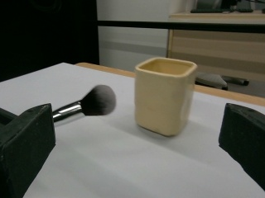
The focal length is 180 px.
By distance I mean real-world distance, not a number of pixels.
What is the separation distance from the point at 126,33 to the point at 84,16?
40.4cm

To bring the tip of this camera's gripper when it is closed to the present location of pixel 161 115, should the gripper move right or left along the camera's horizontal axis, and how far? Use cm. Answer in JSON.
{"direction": "right", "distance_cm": 4.2}

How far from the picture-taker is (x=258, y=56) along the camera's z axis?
125.1 centimetres

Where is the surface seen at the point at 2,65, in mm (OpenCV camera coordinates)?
(-934, -242, 1233)

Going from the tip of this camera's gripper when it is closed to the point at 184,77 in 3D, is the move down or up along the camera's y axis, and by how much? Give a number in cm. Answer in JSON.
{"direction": "up", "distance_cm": 3.6}

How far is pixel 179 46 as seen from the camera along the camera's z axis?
1502mm

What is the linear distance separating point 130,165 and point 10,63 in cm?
141.1

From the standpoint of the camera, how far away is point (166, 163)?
254 mm

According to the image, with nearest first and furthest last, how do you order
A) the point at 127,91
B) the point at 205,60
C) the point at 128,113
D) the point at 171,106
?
1. the point at 171,106
2. the point at 128,113
3. the point at 127,91
4. the point at 205,60

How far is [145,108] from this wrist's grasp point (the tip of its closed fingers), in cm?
18.3

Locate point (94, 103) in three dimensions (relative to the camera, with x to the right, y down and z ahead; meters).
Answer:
(-0.041, 0.005, 0.192)

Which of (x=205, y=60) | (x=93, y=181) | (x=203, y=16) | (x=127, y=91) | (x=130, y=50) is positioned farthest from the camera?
(x=130, y=50)

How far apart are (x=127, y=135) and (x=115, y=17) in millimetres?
1547

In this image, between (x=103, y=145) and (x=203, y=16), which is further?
(x=203, y=16)

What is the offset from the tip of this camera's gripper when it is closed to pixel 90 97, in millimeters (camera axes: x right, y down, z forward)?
(-47, -8, 81)

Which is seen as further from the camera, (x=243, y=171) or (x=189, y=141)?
(x=189, y=141)

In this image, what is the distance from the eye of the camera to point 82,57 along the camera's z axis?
1675 mm

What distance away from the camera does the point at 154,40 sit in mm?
1566

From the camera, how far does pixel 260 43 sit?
47.67 inches

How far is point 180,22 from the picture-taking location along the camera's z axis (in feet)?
3.652

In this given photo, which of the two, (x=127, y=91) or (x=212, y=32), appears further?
(x=212, y=32)

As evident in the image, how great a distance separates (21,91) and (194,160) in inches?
17.57

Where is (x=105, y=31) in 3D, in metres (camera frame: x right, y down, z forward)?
(-0.272, -0.688, 1.796)

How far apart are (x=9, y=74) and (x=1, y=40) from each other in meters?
0.246

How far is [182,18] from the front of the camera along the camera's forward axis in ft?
4.453

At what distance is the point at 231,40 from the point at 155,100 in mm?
1271

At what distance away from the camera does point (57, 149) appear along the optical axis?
0.901 ft
